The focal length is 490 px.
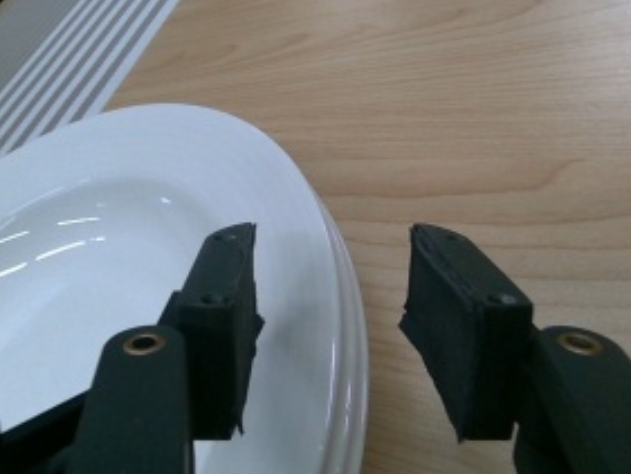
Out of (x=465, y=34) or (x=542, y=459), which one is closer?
(x=542, y=459)

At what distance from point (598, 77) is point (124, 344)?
0.19 metres

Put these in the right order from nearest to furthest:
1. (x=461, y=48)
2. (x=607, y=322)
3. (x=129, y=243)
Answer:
1. (x=607, y=322)
2. (x=129, y=243)
3. (x=461, y=48)

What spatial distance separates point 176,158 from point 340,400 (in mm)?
113

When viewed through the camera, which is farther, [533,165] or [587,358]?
[533,165]

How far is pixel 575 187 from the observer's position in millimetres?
163

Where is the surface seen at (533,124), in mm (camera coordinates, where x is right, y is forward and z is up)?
(80, 183, 42)

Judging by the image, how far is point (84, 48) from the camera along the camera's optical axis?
0.38 m

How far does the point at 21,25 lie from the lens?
18.85 inches

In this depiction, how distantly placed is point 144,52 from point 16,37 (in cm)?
22.4

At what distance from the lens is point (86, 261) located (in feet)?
0.61

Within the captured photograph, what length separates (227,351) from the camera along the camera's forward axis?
0.07 metres

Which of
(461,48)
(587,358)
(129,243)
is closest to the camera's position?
(587,358)

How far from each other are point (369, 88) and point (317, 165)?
48 mm

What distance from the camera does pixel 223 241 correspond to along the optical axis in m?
0.09

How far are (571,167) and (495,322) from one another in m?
0.12

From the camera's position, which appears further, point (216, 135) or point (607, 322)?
point (216, 135)

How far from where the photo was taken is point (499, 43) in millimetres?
214

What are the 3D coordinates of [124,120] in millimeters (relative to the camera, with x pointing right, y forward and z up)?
(-74, 186, 45)

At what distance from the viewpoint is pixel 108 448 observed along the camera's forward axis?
0.158 ft

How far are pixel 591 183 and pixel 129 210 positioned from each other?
0.526ft

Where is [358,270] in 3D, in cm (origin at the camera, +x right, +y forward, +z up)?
(1.5, 17.4, -1.2)

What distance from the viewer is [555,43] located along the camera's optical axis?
0.664 ft
